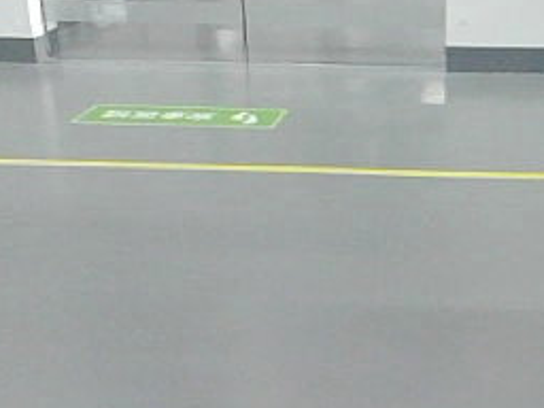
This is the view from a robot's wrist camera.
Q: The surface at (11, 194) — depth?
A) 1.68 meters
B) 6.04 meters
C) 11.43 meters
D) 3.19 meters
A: D
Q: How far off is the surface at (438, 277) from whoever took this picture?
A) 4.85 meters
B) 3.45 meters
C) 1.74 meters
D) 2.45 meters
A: D
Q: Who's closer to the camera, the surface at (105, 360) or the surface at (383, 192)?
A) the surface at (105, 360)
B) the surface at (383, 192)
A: A
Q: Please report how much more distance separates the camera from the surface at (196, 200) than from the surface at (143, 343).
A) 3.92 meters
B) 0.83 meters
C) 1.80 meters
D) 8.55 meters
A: B
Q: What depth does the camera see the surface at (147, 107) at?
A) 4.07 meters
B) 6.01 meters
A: A
